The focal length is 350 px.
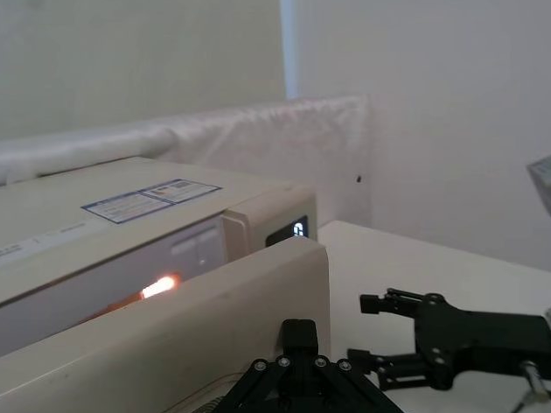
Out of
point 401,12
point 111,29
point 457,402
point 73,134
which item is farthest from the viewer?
point 401,12

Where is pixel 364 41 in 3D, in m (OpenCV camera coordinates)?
(0.207, -0.384, 0.801)

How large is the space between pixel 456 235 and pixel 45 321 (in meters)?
0.836

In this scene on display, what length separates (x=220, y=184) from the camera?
30.2 centimetres

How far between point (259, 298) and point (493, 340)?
7.88 inches

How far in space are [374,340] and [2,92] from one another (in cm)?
57.3

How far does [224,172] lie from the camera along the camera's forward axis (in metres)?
0.340

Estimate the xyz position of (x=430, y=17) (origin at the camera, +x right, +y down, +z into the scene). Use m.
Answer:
(0.320, -0.390, 0.704)

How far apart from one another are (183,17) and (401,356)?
627 millimetres

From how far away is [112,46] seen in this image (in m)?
0.528

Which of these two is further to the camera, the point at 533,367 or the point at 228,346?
the point at 533,367

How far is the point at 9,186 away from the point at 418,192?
780 mm

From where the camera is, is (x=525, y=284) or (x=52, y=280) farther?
(x=525, y=284)

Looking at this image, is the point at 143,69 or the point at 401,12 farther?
the point at 401,12

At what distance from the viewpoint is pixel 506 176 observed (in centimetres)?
70.6

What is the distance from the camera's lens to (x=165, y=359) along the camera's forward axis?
0.145 m

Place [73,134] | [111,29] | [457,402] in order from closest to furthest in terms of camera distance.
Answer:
[457,402] → [73,134] → [111,29]

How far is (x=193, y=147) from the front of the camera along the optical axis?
51.5cm

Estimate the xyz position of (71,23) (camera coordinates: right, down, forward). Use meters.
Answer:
(-0.284, -0.256, 0.481)

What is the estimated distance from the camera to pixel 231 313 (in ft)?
0.524

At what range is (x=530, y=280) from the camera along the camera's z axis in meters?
0.565

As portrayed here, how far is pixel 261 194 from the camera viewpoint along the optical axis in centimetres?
26.7

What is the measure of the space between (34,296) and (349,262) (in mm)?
558
